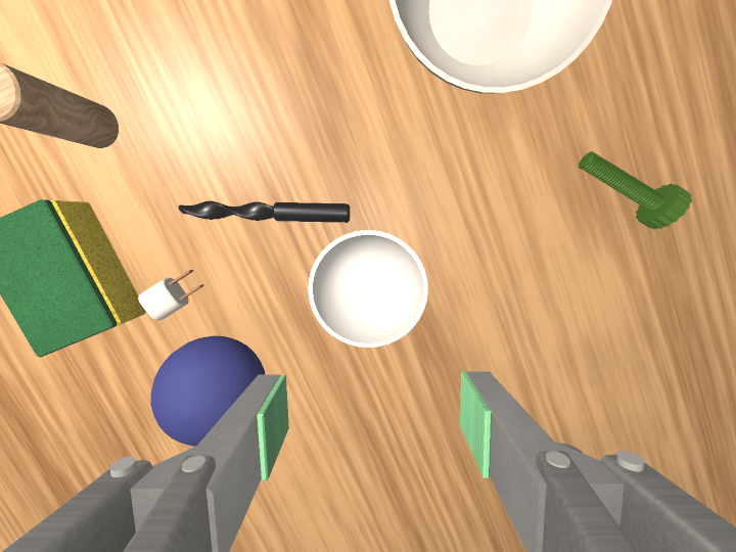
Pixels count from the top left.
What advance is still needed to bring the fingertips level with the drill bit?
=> 12.3 centimetres.
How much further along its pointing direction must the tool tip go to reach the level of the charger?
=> 11.6 centimetres.
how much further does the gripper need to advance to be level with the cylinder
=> 8.1 centimetres.
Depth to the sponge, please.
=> 21.7 centimetres.
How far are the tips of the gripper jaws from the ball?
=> 12.5 centimetres.
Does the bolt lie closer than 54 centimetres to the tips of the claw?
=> Yep.
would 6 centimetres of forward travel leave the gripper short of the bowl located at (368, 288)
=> Yep.
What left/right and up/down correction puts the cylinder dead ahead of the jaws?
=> Left 17.5 centimetres, up 12.5 centimetres.
